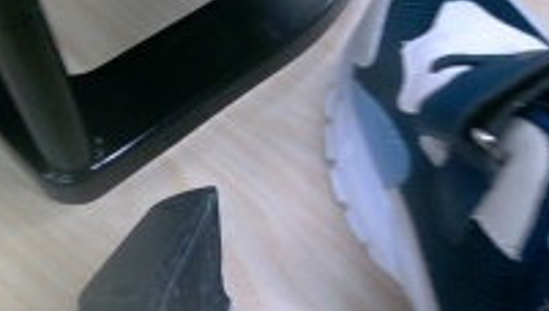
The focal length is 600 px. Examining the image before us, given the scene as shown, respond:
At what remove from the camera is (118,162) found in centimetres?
20.8

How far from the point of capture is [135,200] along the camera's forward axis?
209mm

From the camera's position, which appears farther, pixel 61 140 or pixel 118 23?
pixel 118 23

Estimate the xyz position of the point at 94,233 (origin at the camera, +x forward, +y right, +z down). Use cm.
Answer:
(20.1, -5.9, 2.6)

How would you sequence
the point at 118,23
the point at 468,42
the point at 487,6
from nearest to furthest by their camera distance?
the point at 468,42, the point at 487,6, the point at 118,23

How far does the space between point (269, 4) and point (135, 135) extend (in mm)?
83

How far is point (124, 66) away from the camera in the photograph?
0.749 feet

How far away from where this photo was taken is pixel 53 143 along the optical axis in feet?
0.625

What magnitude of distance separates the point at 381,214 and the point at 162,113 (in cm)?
8.6

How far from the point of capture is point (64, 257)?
19.6 centimetres

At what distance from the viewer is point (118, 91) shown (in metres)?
0.221

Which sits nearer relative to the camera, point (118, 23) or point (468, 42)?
point (468, 42)

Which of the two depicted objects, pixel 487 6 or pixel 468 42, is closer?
pixel 468 42

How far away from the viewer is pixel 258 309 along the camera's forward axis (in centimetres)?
18.8

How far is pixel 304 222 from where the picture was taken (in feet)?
0.674

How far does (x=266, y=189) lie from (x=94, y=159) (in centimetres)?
5.8

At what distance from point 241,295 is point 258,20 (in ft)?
0.376

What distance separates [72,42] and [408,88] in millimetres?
145

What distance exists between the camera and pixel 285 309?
0.188 metres

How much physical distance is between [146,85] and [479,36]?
0.389 ft

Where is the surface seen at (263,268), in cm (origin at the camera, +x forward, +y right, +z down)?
(19.6, -0.3, 3.8)

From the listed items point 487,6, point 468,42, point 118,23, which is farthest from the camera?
point 118,23

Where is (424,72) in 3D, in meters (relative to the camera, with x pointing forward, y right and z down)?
(0.171, 0.044, -0.024)
